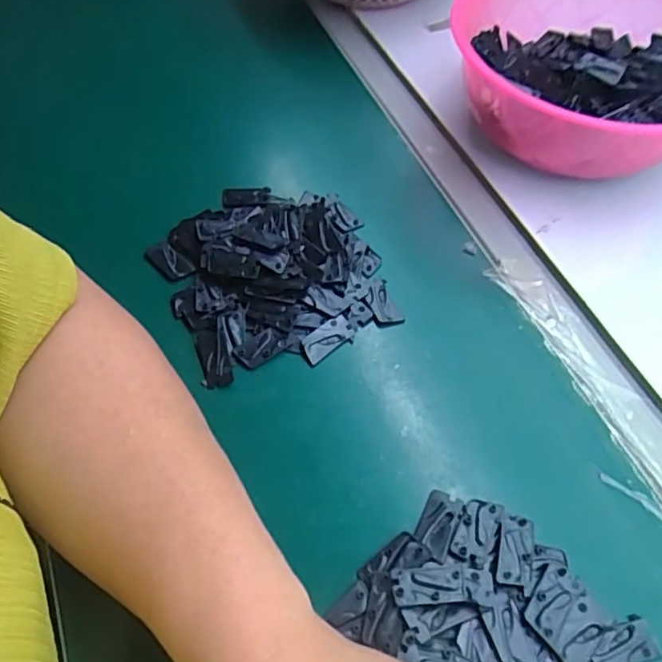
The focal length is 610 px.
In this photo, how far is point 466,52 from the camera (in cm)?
41.0

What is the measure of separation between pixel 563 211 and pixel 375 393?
180mm

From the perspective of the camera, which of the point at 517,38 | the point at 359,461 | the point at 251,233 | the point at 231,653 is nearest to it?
the point at 231,653

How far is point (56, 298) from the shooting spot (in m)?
0.268

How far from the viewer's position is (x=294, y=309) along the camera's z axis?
369 mm

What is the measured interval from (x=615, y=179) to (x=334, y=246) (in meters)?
0.187

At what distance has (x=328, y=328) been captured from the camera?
36.9cm

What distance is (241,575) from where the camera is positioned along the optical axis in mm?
242

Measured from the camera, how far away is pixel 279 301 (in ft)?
1.214

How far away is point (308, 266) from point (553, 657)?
0.237m

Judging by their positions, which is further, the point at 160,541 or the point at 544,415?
the point at 544,415

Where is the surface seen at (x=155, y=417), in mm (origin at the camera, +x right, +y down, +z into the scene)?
(-79, 39, 270)

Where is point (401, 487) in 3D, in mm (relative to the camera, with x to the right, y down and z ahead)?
(36, 82, 329)

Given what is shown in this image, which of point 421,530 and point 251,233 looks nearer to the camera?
point 421,530

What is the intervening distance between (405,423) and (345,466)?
0.137 ft

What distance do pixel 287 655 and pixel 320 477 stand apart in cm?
10.8

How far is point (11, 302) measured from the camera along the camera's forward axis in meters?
0.243

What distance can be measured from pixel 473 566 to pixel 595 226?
23.9 centimetres

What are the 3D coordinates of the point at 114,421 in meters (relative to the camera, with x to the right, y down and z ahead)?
(-0.095, 0.040, 0.262)

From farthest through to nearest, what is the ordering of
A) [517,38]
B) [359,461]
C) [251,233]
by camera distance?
[517,38], [251,233], [359,461]

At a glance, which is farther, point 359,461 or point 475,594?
point 359,461

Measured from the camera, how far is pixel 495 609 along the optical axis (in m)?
0.295

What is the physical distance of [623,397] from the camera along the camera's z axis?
1.194ft
